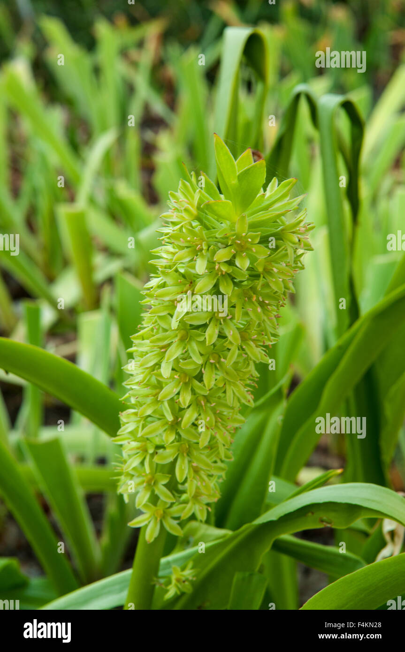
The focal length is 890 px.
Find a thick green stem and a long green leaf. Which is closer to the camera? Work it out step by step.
Thick green stem: at (145, 570), depth ≈ 52.1 cm
Long green leaf: at (67, 504), depth ≈ 69.7 cm
Comparison: 52.1 < 69.7
Answer: thick green stem
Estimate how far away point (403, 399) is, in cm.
62.8
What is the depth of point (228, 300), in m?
0.446
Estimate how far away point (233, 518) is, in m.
0.593
